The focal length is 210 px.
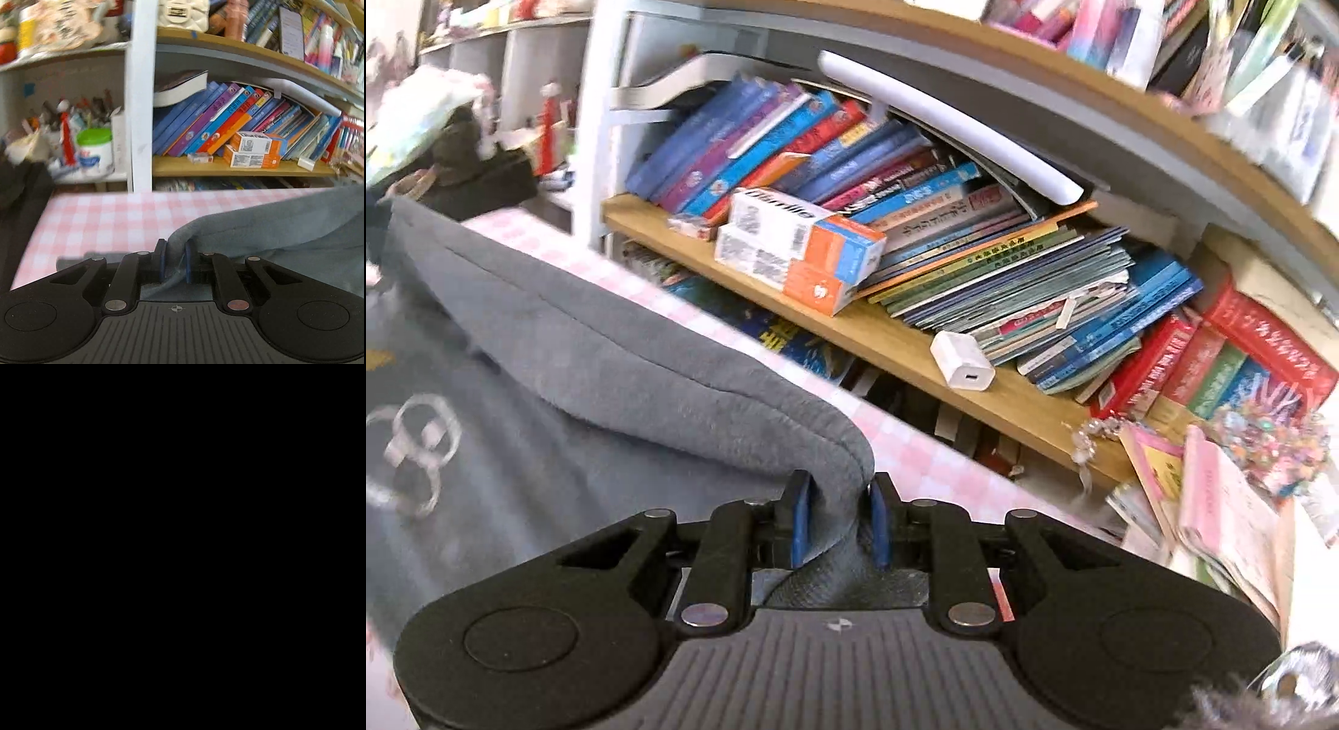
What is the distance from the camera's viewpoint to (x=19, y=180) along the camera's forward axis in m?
0.30

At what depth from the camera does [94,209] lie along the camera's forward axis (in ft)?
1.24

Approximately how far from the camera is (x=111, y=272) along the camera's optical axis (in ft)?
0.28

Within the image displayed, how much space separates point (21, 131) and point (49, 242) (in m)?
0.39

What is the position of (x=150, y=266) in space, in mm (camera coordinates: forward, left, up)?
(93, 15, -40)

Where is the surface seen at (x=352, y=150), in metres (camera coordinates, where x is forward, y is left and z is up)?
(0.583, -0.631, 0.125)

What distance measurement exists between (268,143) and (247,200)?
0.503 ft

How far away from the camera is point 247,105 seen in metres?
0.48

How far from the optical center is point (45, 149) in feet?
1.49

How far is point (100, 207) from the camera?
38.1 cm

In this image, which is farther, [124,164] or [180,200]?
[124,164]

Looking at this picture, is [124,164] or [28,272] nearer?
[28,272]

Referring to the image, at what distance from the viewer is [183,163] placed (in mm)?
482

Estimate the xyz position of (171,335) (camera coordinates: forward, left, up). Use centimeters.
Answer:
(4.5, 0.3, -4.1)

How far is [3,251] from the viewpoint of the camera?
216mm

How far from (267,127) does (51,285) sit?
1.836 ft

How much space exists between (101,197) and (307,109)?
1.922ft

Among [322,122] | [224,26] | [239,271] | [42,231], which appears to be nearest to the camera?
[239,271]

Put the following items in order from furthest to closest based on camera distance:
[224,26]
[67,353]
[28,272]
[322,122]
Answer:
[322,122], [224,26], [28,272], [67,353]

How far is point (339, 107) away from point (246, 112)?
1.414 feet

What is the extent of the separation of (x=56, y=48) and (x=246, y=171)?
0.49 metres

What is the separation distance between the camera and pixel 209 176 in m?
0.57

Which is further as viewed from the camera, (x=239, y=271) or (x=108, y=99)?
(x=108, y=99)
